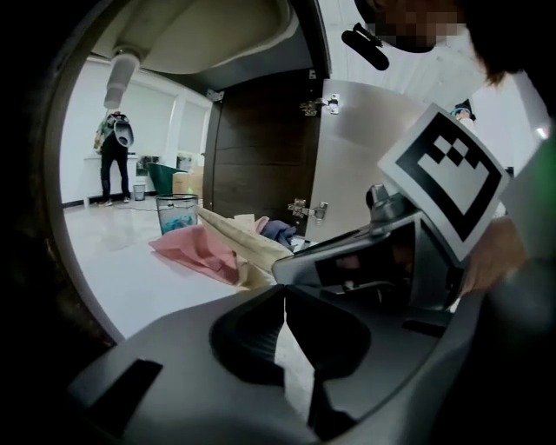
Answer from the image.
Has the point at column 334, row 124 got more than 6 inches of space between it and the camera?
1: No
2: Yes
2

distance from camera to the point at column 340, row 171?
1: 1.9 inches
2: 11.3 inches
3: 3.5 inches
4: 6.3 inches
2

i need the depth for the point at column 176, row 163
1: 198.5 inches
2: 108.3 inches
2

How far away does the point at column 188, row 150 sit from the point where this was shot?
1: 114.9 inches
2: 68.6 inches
1

